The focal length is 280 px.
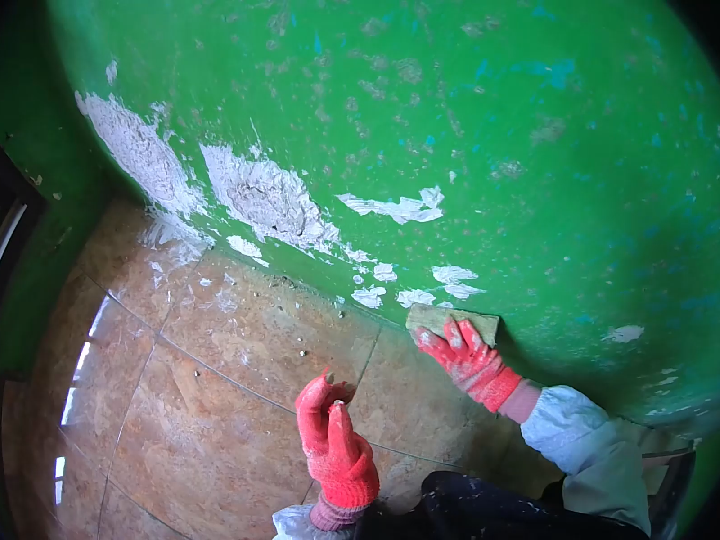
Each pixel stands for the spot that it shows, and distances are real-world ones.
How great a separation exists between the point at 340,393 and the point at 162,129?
39.4 cm

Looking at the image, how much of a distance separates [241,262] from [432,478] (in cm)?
52.8

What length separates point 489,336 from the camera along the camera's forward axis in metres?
0.342

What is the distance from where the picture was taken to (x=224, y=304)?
491mm

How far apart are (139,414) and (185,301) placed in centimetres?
26.8

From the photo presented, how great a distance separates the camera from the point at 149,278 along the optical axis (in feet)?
1.547

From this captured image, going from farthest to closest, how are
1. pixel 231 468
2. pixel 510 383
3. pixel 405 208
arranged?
pixel 231 468 → pixel 510 383 → pixel 405 208

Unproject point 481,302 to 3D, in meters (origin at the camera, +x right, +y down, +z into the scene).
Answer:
(0.169, 0.043, 0.353)

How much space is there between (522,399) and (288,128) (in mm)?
426

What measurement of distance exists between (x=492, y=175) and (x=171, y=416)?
609mm

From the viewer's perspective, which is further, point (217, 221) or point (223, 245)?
point (223, 245)

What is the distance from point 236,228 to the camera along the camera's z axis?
435mm

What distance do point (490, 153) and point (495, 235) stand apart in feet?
0.298

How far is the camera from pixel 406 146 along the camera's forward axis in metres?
0.198

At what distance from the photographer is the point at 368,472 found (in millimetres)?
205

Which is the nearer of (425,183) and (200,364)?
(425,183)

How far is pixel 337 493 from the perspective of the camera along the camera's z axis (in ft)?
0.669

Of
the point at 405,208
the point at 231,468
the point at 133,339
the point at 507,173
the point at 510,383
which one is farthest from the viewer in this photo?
the point at 133,339

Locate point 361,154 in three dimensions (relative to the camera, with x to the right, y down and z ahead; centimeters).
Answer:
(0.3, -9.9, 22.1)

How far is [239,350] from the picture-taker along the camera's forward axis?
1.526 feet

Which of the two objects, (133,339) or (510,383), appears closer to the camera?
(510,383)

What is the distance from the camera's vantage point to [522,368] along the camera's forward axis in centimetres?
51.8

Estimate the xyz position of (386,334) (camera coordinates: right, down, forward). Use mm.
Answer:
(54, 125, 533)
